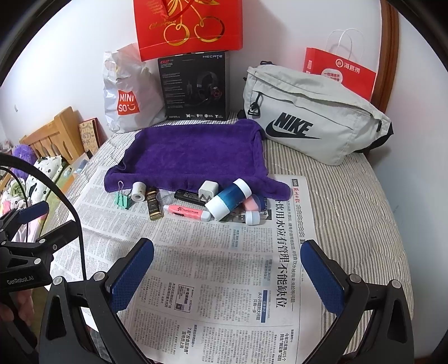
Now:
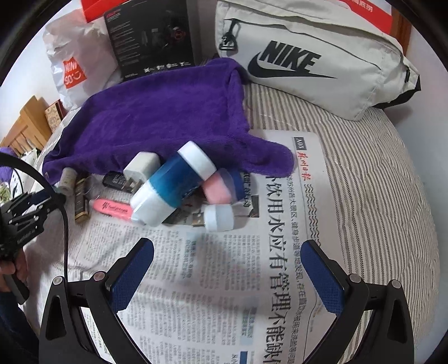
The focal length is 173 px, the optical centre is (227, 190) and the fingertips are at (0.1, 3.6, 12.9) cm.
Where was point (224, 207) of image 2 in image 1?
[255, 212]
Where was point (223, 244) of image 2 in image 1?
[253, 231]
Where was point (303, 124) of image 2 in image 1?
[298, 170]
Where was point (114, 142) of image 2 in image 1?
[175, 170]
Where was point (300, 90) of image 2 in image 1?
[299, 147]
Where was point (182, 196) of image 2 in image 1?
[234, 206]
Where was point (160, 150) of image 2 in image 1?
[218, 181]
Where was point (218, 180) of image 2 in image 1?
[251, 199]
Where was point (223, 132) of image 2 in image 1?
[251, 174]
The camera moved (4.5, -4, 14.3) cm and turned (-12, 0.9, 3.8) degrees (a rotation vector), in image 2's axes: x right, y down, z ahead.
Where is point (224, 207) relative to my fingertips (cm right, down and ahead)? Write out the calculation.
Match in image 1: (255, 212)
Lens distortion: small
Corrected for the turn = (255, 212) rotated by (12, -0.9, -3.8) degrees = (252, 174)
Disparity in y = 174 - 207 = -33 px
Pixels from centre = 174 - 190 = -16 px
Depth = (focal length × move down - pixels from centre × move ahead) / disparity = (173 × (-4) - (-16) × 14.3) / (-33) = (-692 - (-228.8)) / (-33) = -463.2 / (-33) = 14.0 cm
Right of the camera = (x - centre x) × depth / focal length = (224 - 227) × 14.0 / 173 = -0.2 cm
Down from the camera = (y - centre y) × depth / focal length = (207 - 190) × 14.0 / 173 = 1.4 cm
From the fingertips = (right, down, depth) - fingertips = (-0.2, 1.4, 14.0) - (0.1, 3.6, 12.9) = (-0.3, -2.2, 1.1) cm
Between the fingers? no
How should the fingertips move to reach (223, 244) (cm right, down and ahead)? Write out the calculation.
Match in image 1: (253, 231)
Lens distortion: small
Corrected for the turn = (253, 231) rotated by (12, -0.9, -3.8) degrees = (251, 192)
Disparity in y = 192 - 244 = -52 px
Pixels from centre = 192 - 190 = 2 px
Depth = (focal length × move down - pixels from centre × move ahead) / disparity = (173 × (-4) - 2 × 14.3) / (-52) = (-692 - 28.6) / (-52) = -720.6 / (-52) = 13.9 cm
Right of the camera ≈ -0.4 cm
Down from the camera ≈ 4.5 cm
From the fingertips = (right, down, depth) - fingertips = (-0.4, 4.5, 13.9) - (0.1, 3.6, 12.9) = (-0.5, 0.9, 1.0) cm
Between the fingers? maybe
